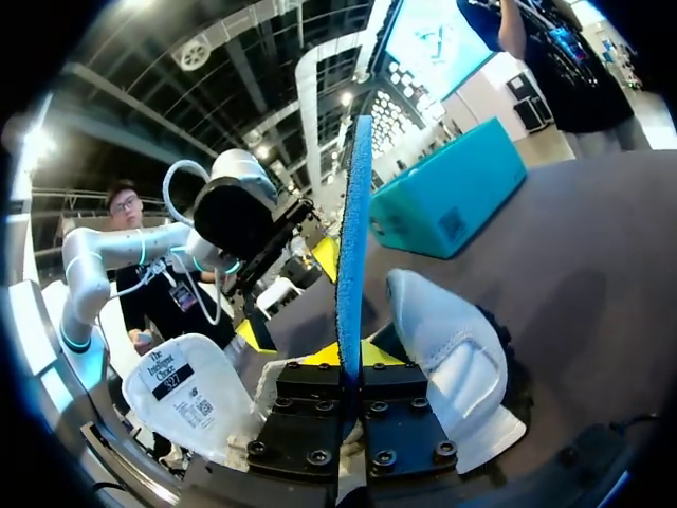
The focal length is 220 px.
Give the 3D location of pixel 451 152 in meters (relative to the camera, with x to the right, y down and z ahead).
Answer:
(0.157, -0.173, 0.304)

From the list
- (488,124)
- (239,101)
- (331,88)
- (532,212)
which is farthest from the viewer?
(331,88)

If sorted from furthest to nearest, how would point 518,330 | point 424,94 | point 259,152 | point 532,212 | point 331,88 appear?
point 259,152 → point 331,88 → point 424,94 → point 532,212 → point 518,330

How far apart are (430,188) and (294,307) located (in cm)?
63.4

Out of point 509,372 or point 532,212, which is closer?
point 509,372

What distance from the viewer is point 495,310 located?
179 mm

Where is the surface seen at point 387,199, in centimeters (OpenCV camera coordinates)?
(6.0, -10.6, 37.4)

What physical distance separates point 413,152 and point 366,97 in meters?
2.676

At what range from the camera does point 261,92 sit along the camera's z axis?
4.305 meters

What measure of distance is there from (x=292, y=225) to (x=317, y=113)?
7.632m

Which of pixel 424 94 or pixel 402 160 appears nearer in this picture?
pixel 424 94

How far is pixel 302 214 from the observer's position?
202 millimetres

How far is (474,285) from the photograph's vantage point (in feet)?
0.770

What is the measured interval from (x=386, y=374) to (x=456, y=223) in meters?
0.301

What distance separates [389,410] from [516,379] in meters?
0.117

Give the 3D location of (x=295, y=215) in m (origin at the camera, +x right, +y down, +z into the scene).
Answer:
(-0.054, -0.042, 0.201)

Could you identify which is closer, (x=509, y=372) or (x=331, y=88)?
(x=509, y=372)

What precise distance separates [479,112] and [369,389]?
6.281 m

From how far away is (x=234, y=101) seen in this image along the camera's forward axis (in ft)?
13.332

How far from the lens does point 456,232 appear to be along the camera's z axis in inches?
12.63

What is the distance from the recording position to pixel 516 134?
12.005ft

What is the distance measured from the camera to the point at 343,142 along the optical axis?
7271mm

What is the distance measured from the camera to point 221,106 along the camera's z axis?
155.48 inches
